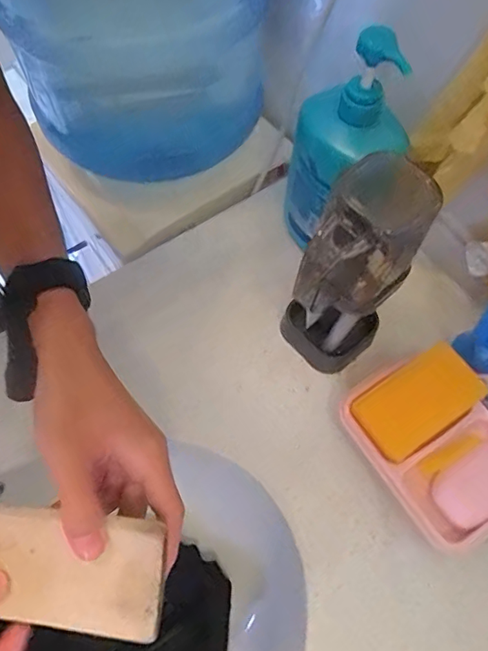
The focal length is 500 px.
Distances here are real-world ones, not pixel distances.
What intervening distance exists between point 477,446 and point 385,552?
4.87 inches

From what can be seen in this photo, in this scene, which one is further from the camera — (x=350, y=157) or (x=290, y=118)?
(x=290, y=118)

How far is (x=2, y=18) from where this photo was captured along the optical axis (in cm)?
42.0

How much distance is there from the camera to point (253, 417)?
49.9 cm

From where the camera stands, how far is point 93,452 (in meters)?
0.287

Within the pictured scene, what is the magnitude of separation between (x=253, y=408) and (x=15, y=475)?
235mm

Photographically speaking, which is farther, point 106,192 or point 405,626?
point 106,192

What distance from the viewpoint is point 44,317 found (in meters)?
0.320

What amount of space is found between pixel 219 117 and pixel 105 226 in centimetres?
18.0

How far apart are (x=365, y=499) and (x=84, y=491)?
268mm

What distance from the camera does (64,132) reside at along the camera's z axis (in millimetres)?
520

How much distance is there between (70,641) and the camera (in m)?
0.487

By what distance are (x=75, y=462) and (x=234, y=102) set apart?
16.02 inches

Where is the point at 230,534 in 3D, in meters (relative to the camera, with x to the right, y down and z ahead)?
(-0.015, 0.231, 0.555)

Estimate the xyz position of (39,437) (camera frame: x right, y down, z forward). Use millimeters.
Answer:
(-117, 64, 287)

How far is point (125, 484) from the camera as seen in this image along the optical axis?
32.5 centimetres

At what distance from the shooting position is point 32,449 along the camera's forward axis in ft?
1.549

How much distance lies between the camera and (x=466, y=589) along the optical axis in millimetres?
422

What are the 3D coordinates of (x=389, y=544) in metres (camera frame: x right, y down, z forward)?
(0.127, 0.190, 0.437)

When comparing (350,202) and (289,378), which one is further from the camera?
(289,378)

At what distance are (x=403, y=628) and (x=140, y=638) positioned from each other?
0.239 metres

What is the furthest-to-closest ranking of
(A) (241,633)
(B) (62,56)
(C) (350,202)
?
(A) (241,633)
(B) (62,56)
(C) (350,202)

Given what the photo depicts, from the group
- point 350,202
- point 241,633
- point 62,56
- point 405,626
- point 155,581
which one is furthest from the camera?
point 241,633
